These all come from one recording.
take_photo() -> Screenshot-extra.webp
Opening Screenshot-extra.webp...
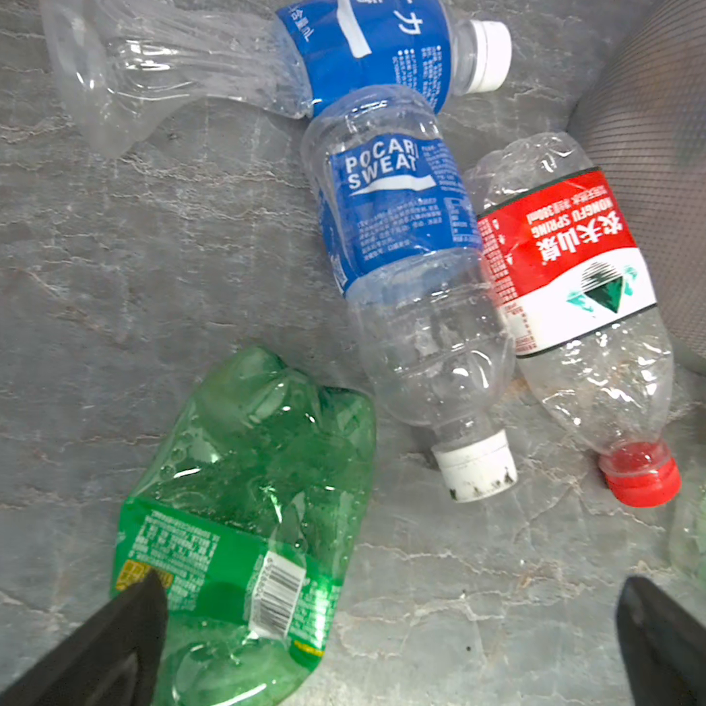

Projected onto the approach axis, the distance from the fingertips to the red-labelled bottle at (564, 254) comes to 14 centimetres.
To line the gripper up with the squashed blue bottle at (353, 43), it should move 1 centimetre to the left and 11 centimetres up.
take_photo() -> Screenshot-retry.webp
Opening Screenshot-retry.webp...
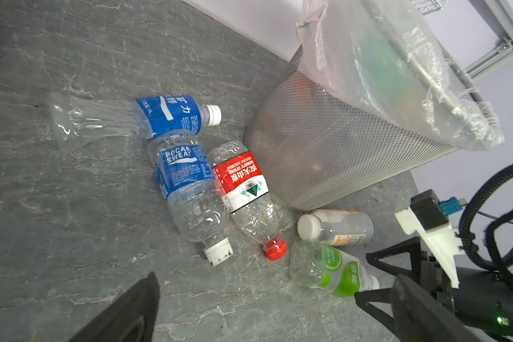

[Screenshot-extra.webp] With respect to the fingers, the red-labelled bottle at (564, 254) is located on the right.
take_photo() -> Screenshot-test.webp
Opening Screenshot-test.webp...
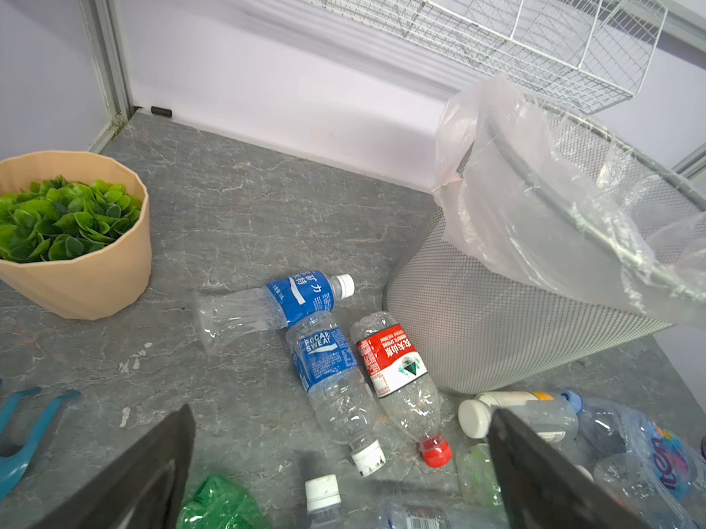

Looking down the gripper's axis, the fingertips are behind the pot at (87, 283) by 17 centimetres.
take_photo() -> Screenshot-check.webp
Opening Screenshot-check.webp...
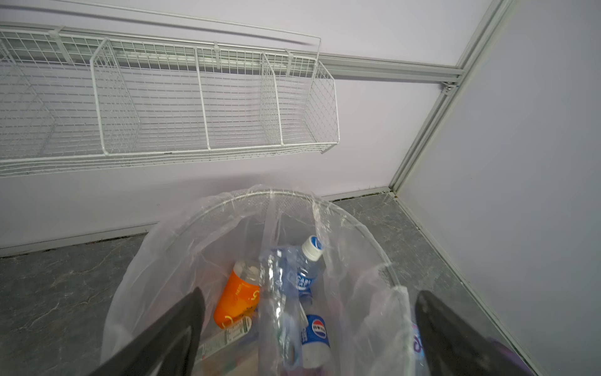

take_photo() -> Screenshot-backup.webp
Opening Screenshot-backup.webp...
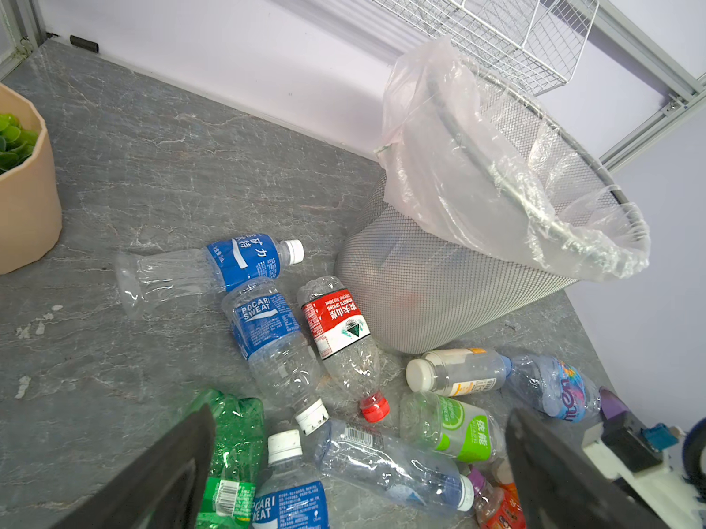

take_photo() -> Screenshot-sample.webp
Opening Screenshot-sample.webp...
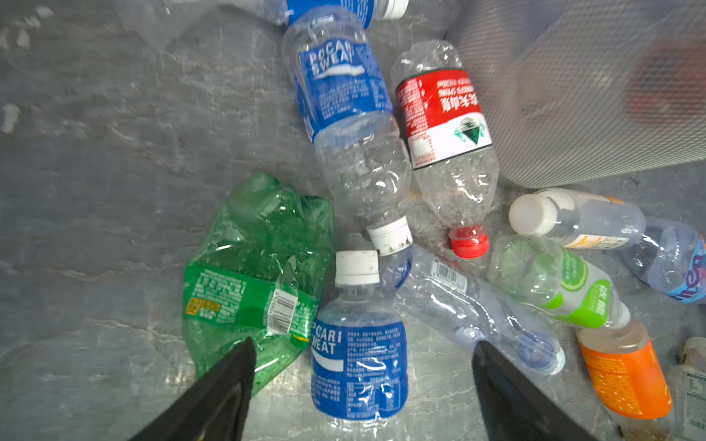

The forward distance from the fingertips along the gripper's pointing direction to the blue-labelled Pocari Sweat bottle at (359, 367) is 3 centimetres.
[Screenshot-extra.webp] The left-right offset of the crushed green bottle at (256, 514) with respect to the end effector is 4 centimetres to the left.
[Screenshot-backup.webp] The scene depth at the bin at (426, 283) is 31 centimetres.
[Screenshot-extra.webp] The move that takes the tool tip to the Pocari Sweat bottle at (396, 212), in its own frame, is 1 centimetre to the right, 5 centimetres up and 12 centimetres forward.
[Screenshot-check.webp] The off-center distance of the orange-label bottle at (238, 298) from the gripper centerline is 10 centimetres to the left.
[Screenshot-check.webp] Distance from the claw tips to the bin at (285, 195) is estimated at 22 centimetres.
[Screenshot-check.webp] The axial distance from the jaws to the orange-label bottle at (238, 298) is 16 centimetres.
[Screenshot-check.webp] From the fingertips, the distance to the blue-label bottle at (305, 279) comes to 24 centimetres.
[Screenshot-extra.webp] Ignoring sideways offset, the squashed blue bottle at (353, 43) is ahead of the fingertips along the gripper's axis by 16 centimetres.
